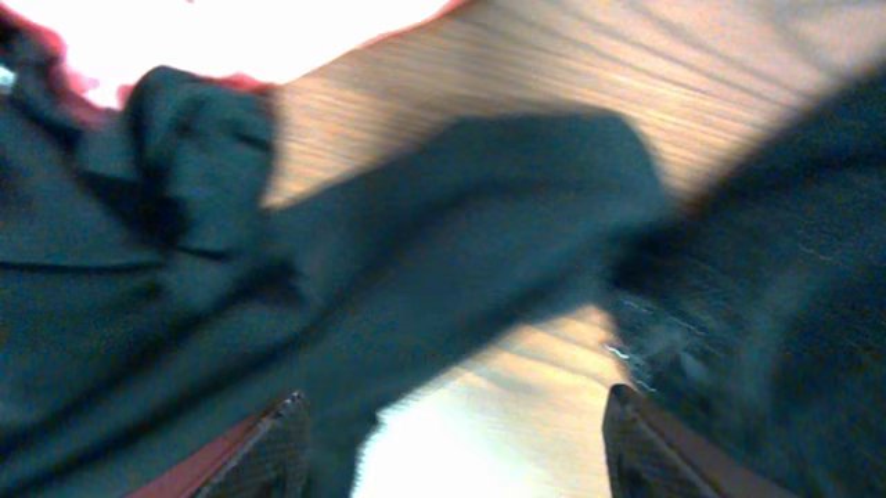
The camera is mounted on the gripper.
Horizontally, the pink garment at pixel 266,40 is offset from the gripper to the left.
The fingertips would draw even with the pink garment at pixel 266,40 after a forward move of 7.1 inches.
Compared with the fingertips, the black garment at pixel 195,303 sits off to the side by 4.6 inches left.
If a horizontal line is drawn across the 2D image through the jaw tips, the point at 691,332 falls above it.
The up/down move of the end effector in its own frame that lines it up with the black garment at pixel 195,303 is 1.6 inches down.
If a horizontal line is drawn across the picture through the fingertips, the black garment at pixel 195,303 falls above it.
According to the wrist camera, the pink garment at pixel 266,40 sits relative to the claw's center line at 2.7 inches up.
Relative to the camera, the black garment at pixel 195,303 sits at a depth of 8.2 inches.
